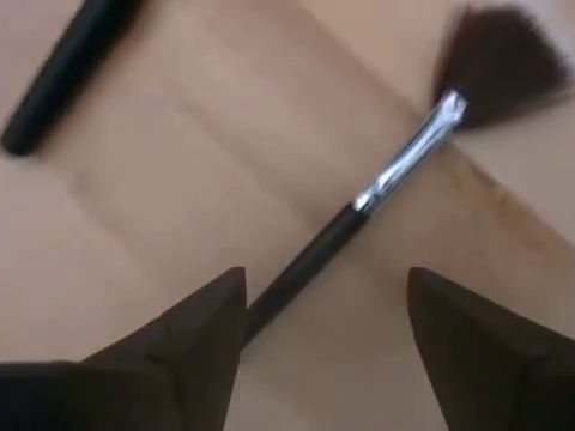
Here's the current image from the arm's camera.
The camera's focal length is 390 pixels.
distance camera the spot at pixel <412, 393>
11.3 cm
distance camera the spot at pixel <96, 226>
13.0 cm
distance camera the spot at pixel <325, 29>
11.6 cm
